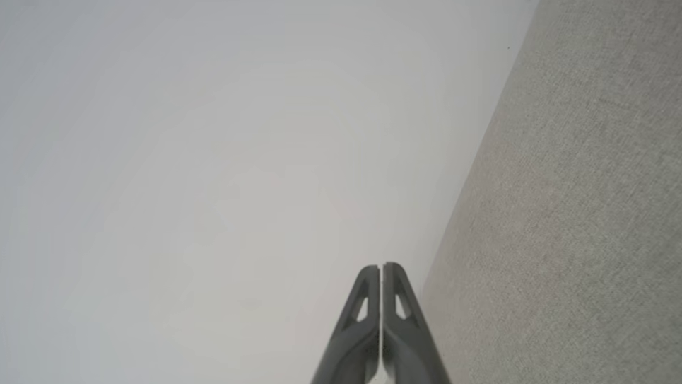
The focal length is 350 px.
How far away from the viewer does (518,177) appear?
27.8 centimetres

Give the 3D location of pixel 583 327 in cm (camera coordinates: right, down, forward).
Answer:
(13.4, 7.5, 17.5)

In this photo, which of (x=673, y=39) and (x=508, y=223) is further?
(x=508, y=223)

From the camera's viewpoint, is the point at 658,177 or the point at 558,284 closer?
the point at 658,177

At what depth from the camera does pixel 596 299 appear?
0.557 feet

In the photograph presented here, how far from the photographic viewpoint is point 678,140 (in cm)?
14.1

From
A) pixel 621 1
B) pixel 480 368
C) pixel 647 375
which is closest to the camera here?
pixel 647 375

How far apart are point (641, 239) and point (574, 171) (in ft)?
0.226

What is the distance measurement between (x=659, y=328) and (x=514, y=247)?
0.128m

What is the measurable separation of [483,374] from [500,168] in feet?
0.601

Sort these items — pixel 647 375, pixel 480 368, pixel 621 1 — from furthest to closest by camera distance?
pixel 480 368, pixel 621 1, pixel 647 375

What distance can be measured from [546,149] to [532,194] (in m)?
0.035

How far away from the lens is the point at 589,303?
17.4 centimetres

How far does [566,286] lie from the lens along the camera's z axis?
0.635ft

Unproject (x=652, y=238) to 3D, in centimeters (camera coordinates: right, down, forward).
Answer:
(14.5, 2.1, 14.5)

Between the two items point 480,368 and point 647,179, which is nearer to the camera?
point 647,179

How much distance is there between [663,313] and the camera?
0.434ft

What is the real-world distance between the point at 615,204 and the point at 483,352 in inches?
6.63

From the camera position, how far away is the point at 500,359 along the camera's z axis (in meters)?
0.247

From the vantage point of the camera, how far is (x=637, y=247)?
0.151m

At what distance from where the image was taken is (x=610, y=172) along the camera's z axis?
17.8cm

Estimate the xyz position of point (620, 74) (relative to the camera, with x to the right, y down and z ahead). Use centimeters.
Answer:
(16.1, -6.8, 18.6)

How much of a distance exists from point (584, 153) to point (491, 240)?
12.2 centimetres
